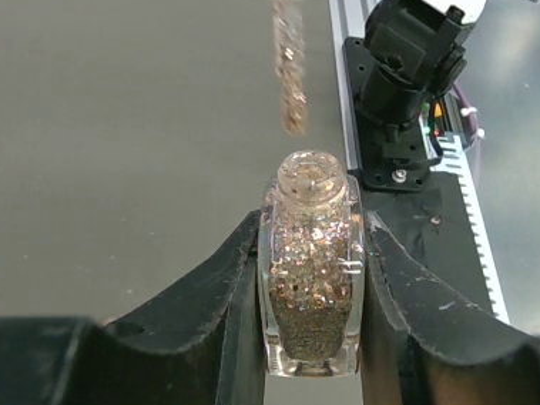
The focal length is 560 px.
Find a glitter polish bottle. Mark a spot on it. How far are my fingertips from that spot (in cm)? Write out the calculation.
Where the fingertips would meet: at (312, 225), depth ≈ 14.9 cm
Glitter polish bottle: at (309, 238), depth ≈ 10.5 cm
Forward = object depth - fingertip depth = 10.5 - 14.9 = -4.4 cm
Right of the fingertips ≈ -0.1 cm
Down from the fingertips ≈ -0.3 cm
Straight-line distance = √(forward² + right² + down²) = √((-4.4)² + (-0.1)² + (-0.3)²) = 4.4 cm
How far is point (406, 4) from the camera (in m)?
0.450
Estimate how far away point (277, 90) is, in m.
0.562
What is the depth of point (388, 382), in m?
0.077
